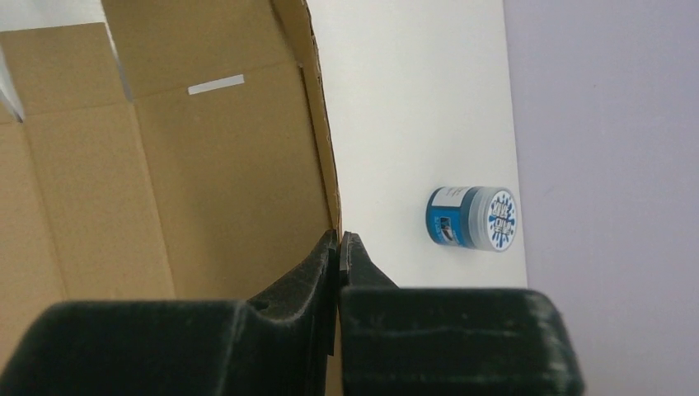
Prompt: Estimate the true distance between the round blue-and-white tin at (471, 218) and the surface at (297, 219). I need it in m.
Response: Around 0.203m

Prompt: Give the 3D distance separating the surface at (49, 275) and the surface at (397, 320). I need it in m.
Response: Around 0.214m

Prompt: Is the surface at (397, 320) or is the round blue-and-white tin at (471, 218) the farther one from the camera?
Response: The round blue-and-white tin at (471, 218)

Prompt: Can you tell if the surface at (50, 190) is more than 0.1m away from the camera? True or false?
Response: True

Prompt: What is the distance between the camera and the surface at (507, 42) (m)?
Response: Around 0.482m

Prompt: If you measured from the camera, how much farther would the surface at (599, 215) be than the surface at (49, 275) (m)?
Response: Around 0.265m

